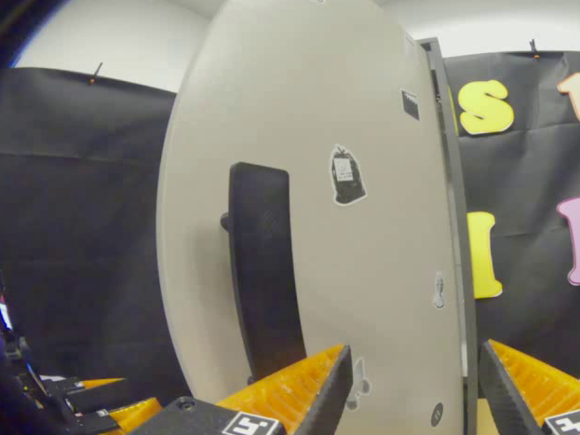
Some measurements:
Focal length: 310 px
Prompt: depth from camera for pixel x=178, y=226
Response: The camera is 14.6 cm from pixel x=178, y=226.

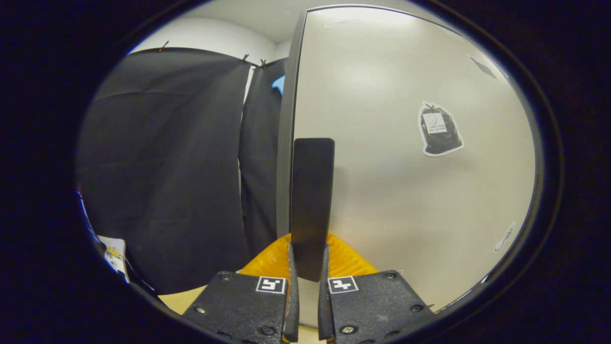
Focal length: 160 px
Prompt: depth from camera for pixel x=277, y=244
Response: The camera is 11.5 cm from pixel x=277, y=244.

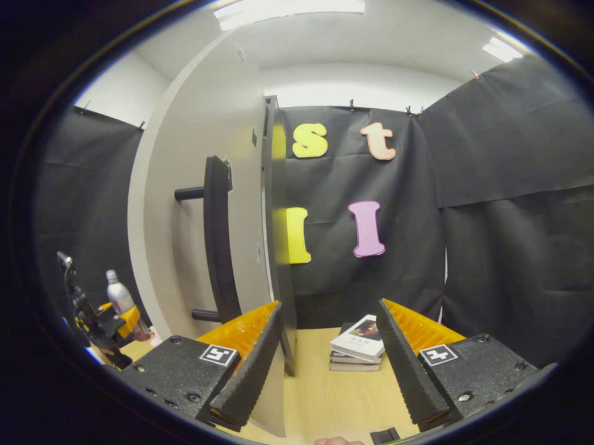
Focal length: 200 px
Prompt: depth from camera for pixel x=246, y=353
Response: The camera is 7.4 cm from pixel x=246, y=353.

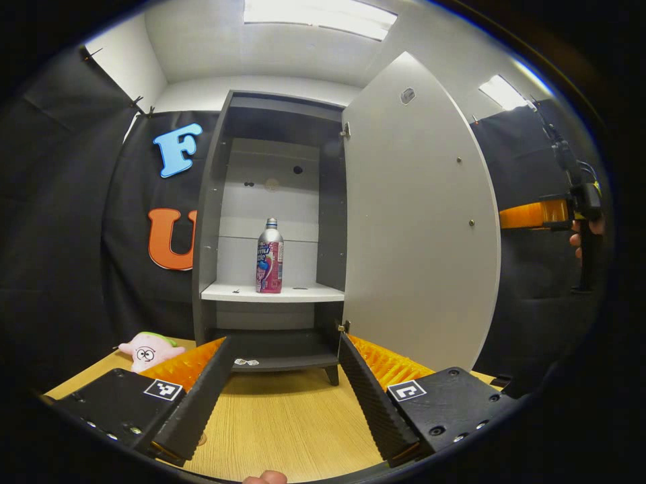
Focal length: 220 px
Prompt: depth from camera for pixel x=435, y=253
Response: The camera is 29.3 cm from pixel x=435, y=253.

